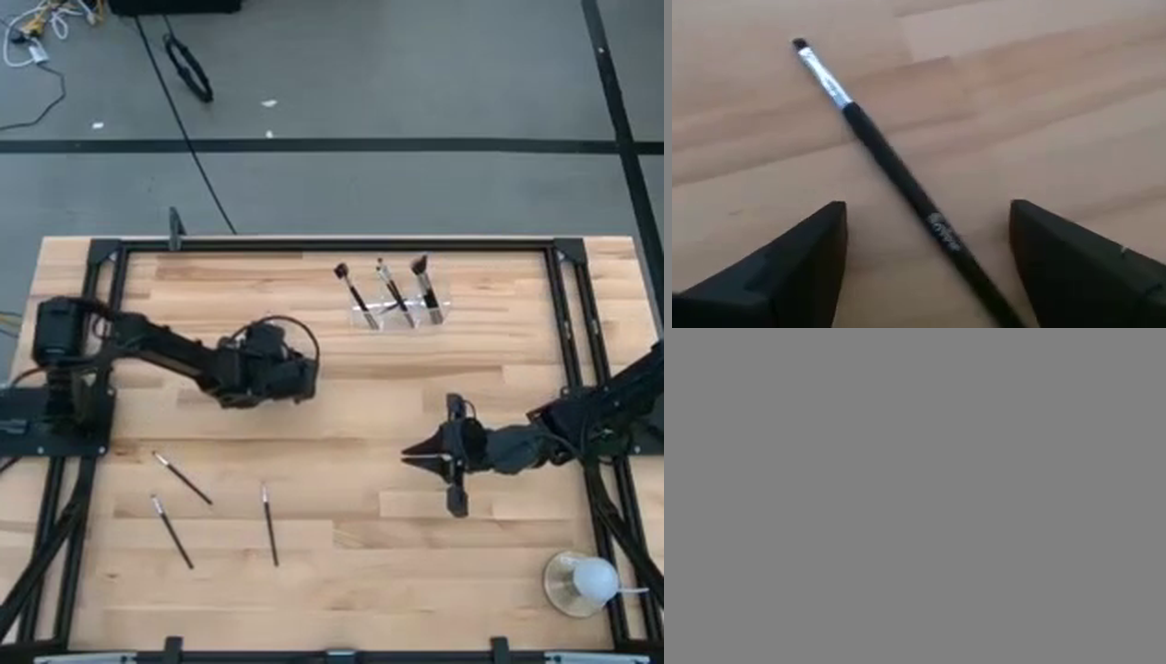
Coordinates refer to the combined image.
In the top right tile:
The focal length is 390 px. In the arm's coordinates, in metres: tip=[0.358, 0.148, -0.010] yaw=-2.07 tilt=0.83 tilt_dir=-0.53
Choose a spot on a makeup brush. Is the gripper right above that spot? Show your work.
Makeup brush: at (894, 176)
Where the gripper would land: (931, 221)
Gap right in the picture: about -0.011 m
Gap up in the picture: about 0.013 m
Picture right, in the arm's axes = (cos(yaw), sin(yaw)) = (cos(-2.07), sin(-2.07)) = (-0.479, -0.878)
Picture up, in the arm's axes = (-sin(yaw), cos(yaw)) = (0.878, -0.479)
Move = gap right * picture right + gap up * picture up = -0.011 * (-0.479, -0.878) + 0.013 * (0.878, -0.479) = (0.017, 0.003) m
Target = tip + move = (0.358, 0.148) + (0.017, 0.003) = (0.375, 0.151) m
Distance to move = sqrt(0.017^2 + 0.003^2) = 0.017 m
Lined up (within 0.02 m)? 0.017 < 0.02, so yes
